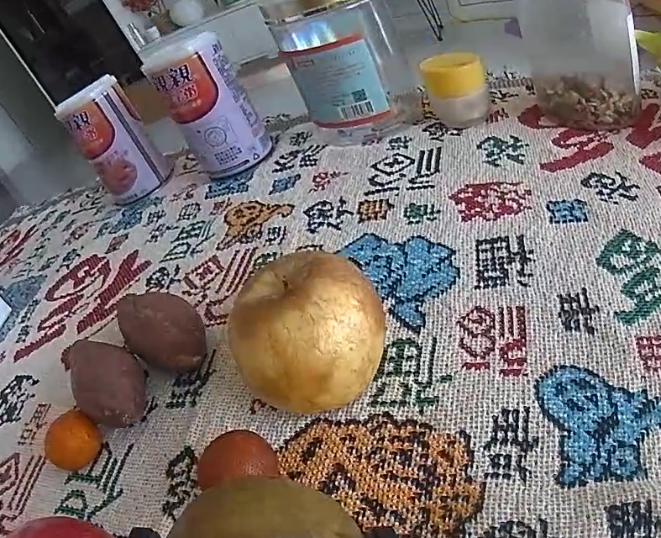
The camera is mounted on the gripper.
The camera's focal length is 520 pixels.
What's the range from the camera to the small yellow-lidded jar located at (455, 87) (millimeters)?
Approximately 341 millimeters
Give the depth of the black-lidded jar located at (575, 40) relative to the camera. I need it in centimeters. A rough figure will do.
Approximately 29 centimeters
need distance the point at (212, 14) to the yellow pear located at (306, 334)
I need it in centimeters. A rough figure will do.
Approximately 292 centimeters
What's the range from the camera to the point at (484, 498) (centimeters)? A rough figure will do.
Approximately 15 centimeters
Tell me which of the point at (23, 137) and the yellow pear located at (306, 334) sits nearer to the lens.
The yellow pear located at (306, 334)
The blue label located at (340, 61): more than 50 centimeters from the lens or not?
No
